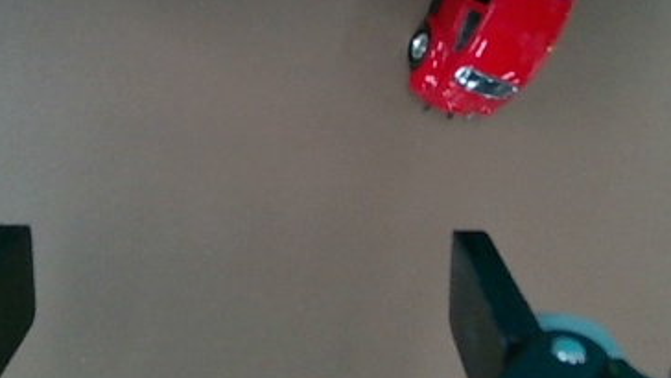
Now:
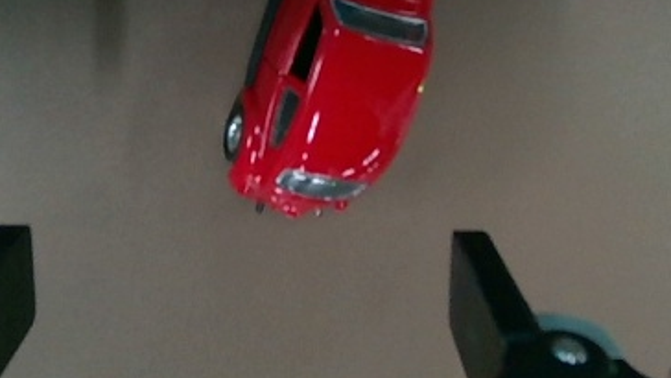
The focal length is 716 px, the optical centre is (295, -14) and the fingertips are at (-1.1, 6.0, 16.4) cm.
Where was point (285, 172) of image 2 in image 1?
[462, 69]
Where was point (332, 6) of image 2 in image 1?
out of view
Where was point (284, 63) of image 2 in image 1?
out of view
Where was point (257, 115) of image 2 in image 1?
[441, 30]
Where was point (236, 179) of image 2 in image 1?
[417, 79]
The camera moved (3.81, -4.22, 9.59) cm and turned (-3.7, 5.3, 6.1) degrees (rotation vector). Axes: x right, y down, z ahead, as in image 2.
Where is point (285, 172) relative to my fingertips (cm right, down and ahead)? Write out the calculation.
Match in image 1: (462, 69)
Lens distortion: small
Corrected for the turn = (462, 69) rotated by (3.7, -5.3, -6.1) degrees = (398, 7)
Parallax in y = 7 - 172 = -165 px
Pixels from centre = 7 - (-14) = 21 px
Depth = (focal length * move down - pixels from centre * move ahead) / parallax = (716 * (-4.22) - 21 * 9.59) / (-165) = (-3021.52 - 201.39) / (-165) = -3222.91 / (-165) = 19.5 cm
Right of the camera = (x - centre x) * depth / focal length = (285 - 295) * 19.5 / 716 = -0.3 cm
Down from the camera = (y - centre y) * depth / focal length = (172 - (-14)) * 19.5 / 716 = 5.1 cm
From the fingertips = (right, down, depth) - fingertips = (-0.3, 5.1, 19.5) - (-1.1, 6.0, 16.4) = (0.8, -0.9, 3.1) cm
Would the fingertips close on that exact spot? no
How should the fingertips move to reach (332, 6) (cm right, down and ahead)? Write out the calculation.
Match in image 1: out of view, so can't triangulate
Depth by eye ~ 17.8 cm
Right of the camera = (x - centre x) * depth / focal length = (332 - 295) * 17.8 / 716 = 0.9 cm
Down from the camera = (y - centre y) * depth / focal length = (6 - (-14)) * 17.8 / 716 = 0.5 cm
From the fingertips = (right, down, depth) - fingertips = (0.9, 0.5, 17.8) - (-1.1, 6.0, 16.4) = (2.0, -5.5, 1.4) cm
Would the fingertips close on that exact spot? no
